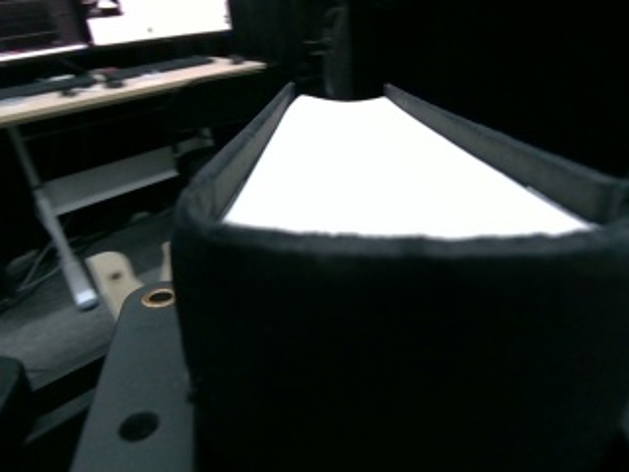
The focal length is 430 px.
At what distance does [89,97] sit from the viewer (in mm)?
1360

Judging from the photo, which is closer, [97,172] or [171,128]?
[171,128]

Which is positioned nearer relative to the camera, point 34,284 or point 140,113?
point 34,284

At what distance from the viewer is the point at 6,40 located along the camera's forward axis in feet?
4.839

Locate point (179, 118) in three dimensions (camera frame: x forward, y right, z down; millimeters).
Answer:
(1339, -423, -368)

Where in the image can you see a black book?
[415, 325]

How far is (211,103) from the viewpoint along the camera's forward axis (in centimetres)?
136.8

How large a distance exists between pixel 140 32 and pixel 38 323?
46.74 inches

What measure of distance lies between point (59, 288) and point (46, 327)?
25.0cm

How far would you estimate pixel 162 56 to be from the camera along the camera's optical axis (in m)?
1.794

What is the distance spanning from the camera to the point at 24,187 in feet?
5.464

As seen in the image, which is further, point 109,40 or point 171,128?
point 109,40

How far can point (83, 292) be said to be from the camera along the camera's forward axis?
1.655 meters

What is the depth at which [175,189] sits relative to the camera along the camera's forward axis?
2.228 metres

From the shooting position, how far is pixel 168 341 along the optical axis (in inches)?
2.69

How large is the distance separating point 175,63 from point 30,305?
43.46 inches

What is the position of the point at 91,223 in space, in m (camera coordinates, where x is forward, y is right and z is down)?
(2.032, -1.064, -0.061)

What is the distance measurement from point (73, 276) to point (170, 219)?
21.67 inches
